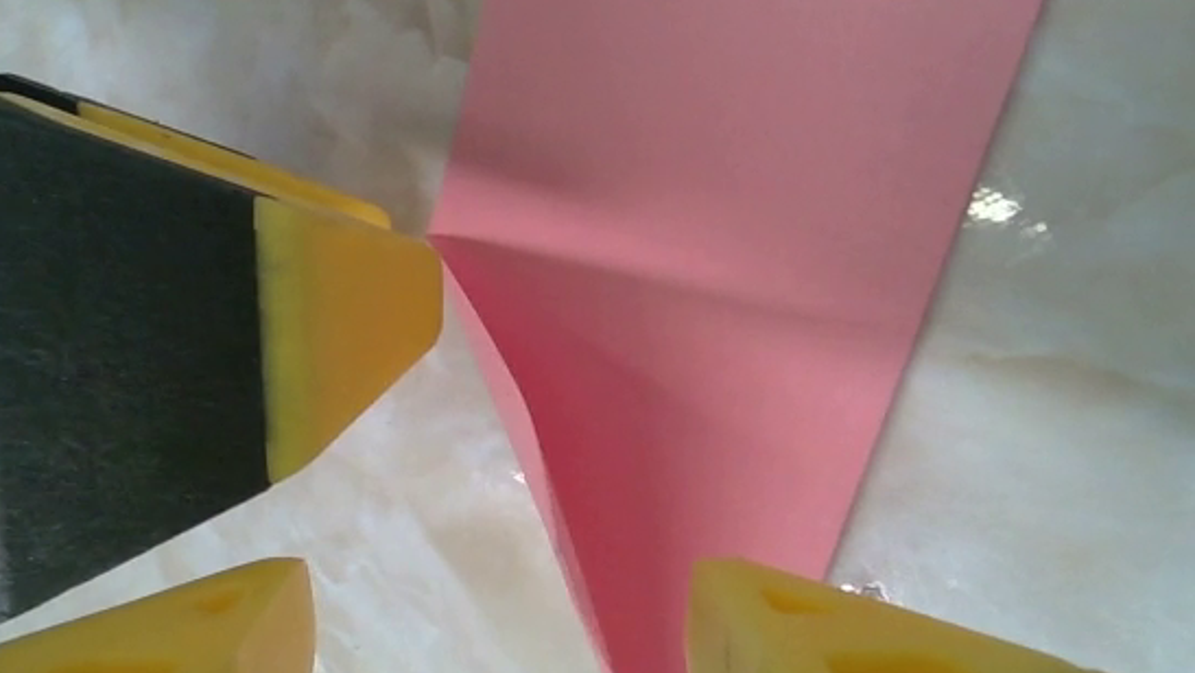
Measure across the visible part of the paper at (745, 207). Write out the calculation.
Real span ≈ 9.2 cm
Opposite edges: (464, 100), (938, 281)
Apparent span = √((938 - 464)² + (281 - 100)²) = 507 px
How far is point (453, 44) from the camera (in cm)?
17.4
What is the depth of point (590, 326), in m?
0.160
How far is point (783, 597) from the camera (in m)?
0.079
